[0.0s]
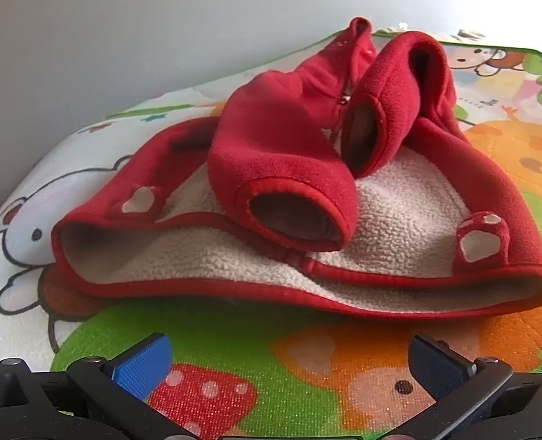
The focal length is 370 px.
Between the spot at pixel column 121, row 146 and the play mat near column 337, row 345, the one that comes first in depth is the play mat near column 337, row 345.
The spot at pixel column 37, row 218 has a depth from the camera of 32.6 centimeters.
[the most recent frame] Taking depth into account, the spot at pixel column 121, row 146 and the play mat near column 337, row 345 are 38.2 centimeters apart.
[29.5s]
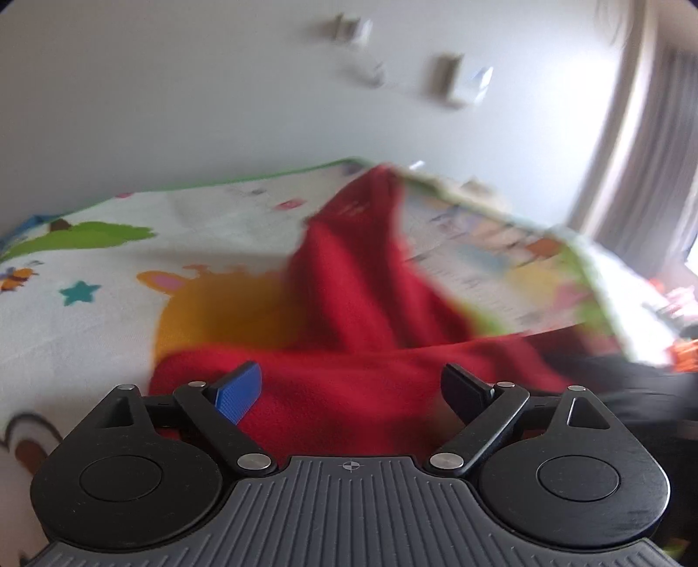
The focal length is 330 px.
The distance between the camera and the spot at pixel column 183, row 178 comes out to 71.4 centimeters.
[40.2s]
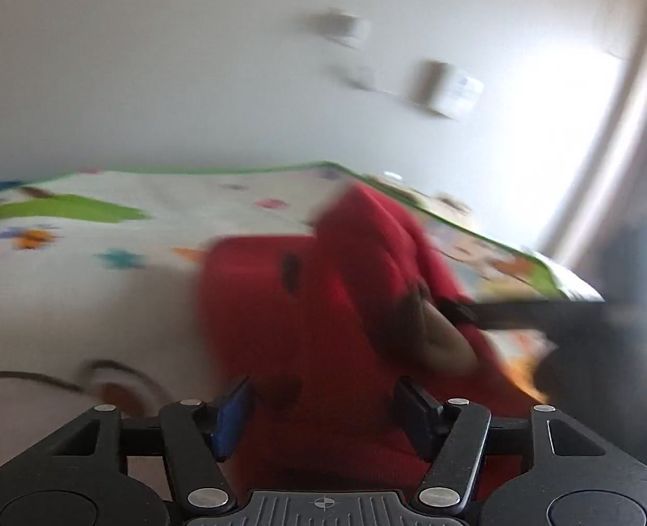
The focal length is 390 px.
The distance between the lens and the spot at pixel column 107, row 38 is 64.9 centimeters.
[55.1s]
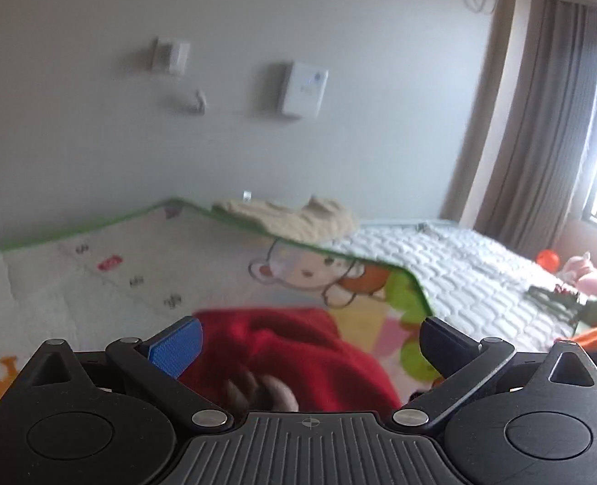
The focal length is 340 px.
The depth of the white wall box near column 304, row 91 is 93.4 centimeters.
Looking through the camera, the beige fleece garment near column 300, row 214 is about 86.6 centimeters away.
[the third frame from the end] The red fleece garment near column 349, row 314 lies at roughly 24.1 centimeters from the camera.
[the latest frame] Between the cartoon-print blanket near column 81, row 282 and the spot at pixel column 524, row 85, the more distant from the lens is the spot at pixel column 524, row 85.
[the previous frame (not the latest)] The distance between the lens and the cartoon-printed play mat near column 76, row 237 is 34.7 centimeters.
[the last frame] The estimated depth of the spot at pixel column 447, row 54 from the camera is 121.7 centimeters.
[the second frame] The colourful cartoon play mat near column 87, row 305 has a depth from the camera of 20.2 centimeters.
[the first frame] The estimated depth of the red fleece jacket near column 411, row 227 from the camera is 22.3 centimeters.
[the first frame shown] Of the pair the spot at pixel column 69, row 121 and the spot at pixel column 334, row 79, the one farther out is the spot at pixel column 69, row 121.
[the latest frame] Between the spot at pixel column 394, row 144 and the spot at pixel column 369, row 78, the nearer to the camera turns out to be the spot at pixel column 369, row 78.
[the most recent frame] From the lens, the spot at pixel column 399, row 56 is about 109.0 centimeters away.
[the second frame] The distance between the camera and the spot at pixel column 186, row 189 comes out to 63.8 centimeters.
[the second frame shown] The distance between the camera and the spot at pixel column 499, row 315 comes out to 38.6 centimeters.
